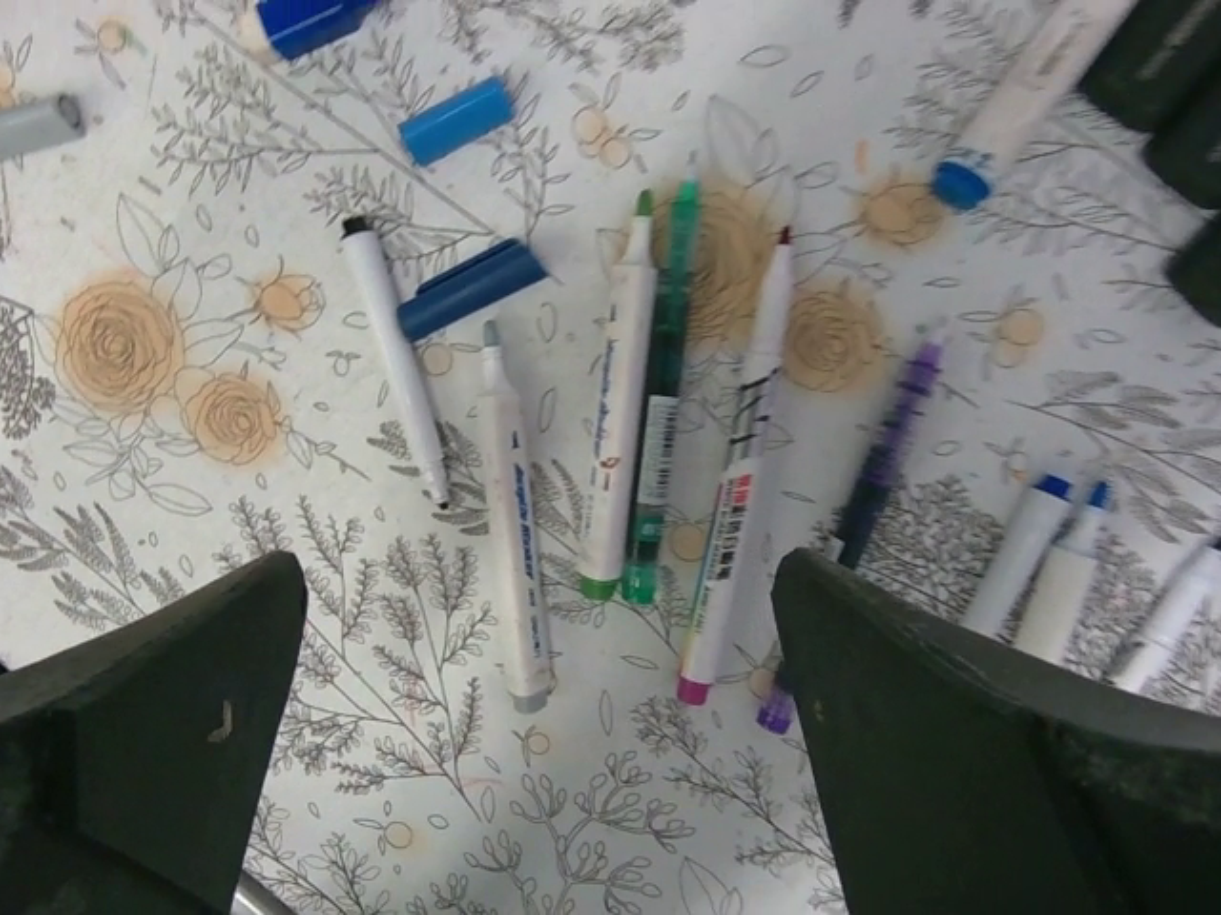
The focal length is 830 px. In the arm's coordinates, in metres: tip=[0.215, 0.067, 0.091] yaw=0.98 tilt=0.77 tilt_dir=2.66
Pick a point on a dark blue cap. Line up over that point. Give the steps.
Dark blue cap: at (502, 271)
Spot straight below the gripper: (574, 496)
Gap right in the picture ≈ -0.019 m
Gap up in the picture ≈ 0.063 m
Picture right, in the arm's axes = (cos(yaw), sin(yaw)) = (cos(0.98), sin(0.98)) = (0.557, 0.830)
Picture up, in the arm's axes = (-sin(yaw), cos(yaw)) = (-0.830, 0.557)
Move = gap right × picture right + gap up × picture up = -0.019 × (0.557, 0.830) + 0.063 × (-0.830, 0.557) = (-0.063, 0.019) m
New position = tip + move = (0.215, 0.067) + (-0.063, 0.019) = (0.152, 0.086) m
Length of the move = √((-0.063)² + 0.019²) = 0.066 m
Lined up to begin with (within 0.02 m)? 0.066 ≥ 0.02, so no
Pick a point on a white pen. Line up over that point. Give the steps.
White pen: at (363, 246)
Spot straight below the gripper: (574, 496)
Gap right in the picture ≈ -0.058 m
Gap up in the picture ≈ 0.071 m
Picture right, in the arm's axes = (cos(yaw), sin(yaw)) = (cos(0.98), sin(0.98)) = (0.557, 0.830)
Picture up, in the arm's axes = (-sin(yaw), cos(yaw)) = (-0.830, 0.557)
Move = gap right × picture right + gap up × picture up = -0.058 × (0.557, 0.830) + 0.071 × (-0.830, 0.557) = (-0.091, -0.009) m
New position = tip + move = (0.215, 0.067) + (-0.091, -0.009) = (0.124, 0.058) m
Length of the move = √((-0.091)² + (-0.009)²) = 0.091 m
Lined up to begin with (within 0.02 m)? 0.091 ≥ 0.02, so no
